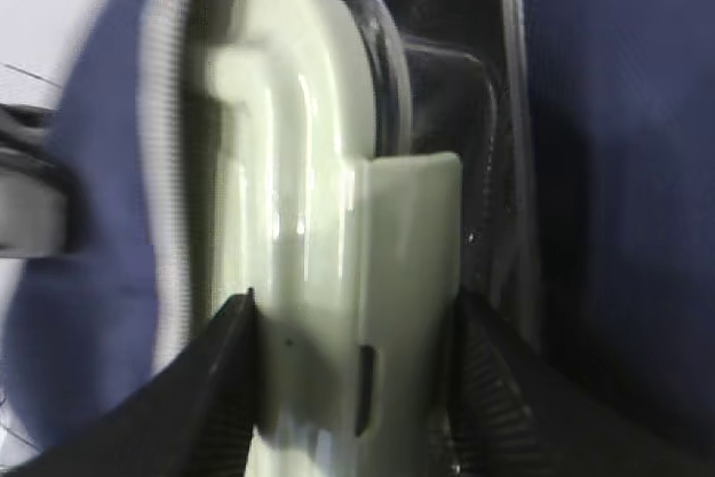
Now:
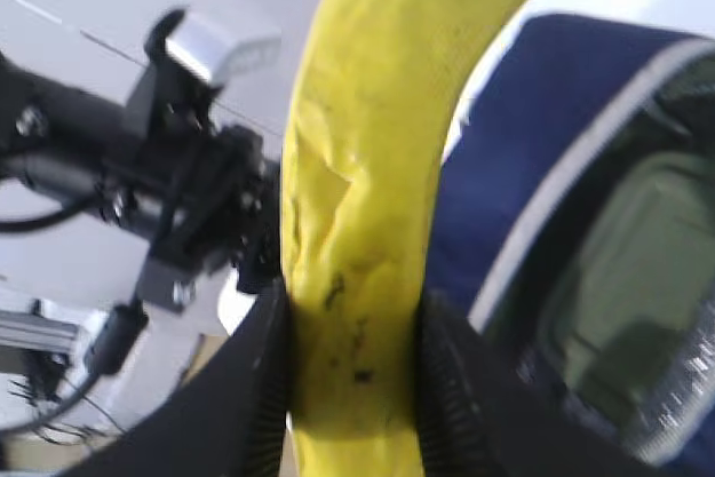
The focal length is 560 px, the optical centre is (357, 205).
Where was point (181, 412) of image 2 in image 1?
on the gripper
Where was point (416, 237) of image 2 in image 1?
moved
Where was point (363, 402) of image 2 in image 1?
moved
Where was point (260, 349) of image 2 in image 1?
on the gripper
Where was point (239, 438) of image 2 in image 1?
on the gripper
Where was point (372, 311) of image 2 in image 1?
moved
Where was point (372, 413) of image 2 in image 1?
moved
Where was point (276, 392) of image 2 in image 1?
on the gripper
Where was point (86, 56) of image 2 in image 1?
out of view
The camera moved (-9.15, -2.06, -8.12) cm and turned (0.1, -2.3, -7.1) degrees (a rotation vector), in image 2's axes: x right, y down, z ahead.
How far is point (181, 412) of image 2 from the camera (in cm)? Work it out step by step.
In image 1: it moves with the camera, so can't triangulate
Depth by eye ≈ 7.4 cm
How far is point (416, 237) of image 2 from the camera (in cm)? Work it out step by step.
In image 1: it moved, so can't triangulate
Depth by eye ≈ 9.9 cm
